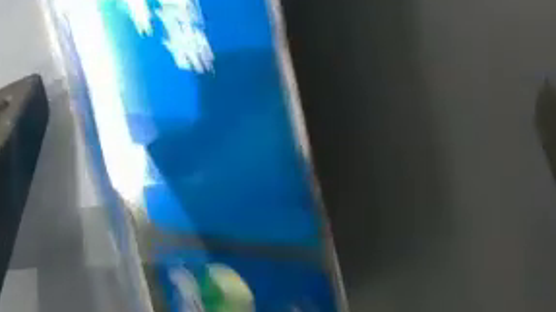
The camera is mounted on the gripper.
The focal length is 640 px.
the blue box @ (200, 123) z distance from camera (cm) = 11.4
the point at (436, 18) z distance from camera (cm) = 18.0
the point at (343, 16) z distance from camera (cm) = 17.3
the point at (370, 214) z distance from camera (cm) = 18.0
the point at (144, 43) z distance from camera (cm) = 10.9
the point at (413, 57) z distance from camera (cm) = 17.9
